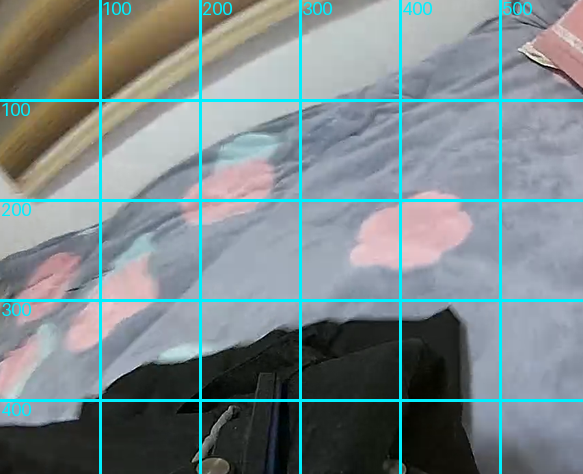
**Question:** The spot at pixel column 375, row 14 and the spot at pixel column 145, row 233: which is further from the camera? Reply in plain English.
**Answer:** That would be the spot at pixel column 145, row 233.

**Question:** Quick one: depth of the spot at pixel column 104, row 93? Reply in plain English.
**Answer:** The depth is 33.3 inches.

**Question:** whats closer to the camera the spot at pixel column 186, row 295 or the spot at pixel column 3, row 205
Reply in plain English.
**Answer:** The spot at pixel column 186, row 295, it seems.

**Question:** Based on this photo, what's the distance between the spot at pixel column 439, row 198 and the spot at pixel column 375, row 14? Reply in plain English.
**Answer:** Best guess: 19.3 inches.

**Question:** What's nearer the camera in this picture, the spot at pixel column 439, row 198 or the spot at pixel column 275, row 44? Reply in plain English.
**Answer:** Going with the spot at pixel column 439, row 198.

